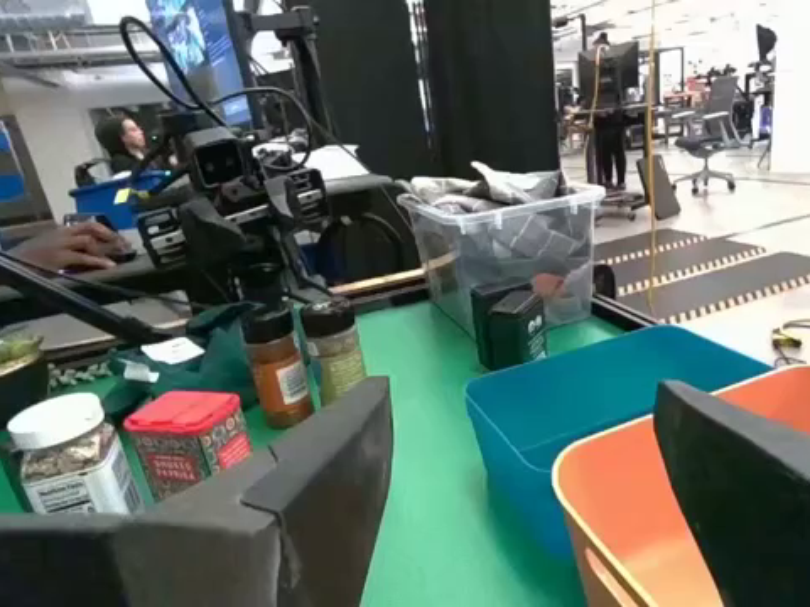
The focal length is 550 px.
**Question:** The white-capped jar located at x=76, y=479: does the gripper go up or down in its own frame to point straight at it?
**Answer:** You'd move down.

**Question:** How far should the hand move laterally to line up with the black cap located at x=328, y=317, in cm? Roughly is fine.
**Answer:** Something like 13 centimetres left.

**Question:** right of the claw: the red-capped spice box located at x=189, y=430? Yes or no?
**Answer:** no

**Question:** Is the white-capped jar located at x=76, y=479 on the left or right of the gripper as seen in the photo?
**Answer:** Left, that's it.

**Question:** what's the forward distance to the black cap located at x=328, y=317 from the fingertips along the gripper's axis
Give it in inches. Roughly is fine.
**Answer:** Still 13 inches.

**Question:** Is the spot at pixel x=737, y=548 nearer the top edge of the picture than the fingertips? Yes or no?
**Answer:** No.

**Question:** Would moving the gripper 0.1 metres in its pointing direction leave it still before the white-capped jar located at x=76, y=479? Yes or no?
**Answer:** yes

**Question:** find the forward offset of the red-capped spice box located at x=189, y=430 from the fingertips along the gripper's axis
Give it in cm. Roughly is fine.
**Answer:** It's 20 centimetres.

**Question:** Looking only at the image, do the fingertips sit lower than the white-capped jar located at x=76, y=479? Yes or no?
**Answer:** No.

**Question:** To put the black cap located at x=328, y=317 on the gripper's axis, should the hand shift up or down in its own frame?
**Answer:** Move down.

